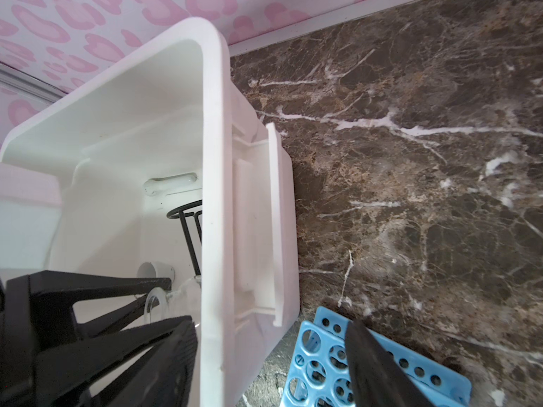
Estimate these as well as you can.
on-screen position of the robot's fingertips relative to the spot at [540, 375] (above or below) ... above
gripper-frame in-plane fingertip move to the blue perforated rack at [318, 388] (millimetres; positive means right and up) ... 42, -123
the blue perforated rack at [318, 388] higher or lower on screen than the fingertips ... lower
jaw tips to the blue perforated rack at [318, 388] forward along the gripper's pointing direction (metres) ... 0.04
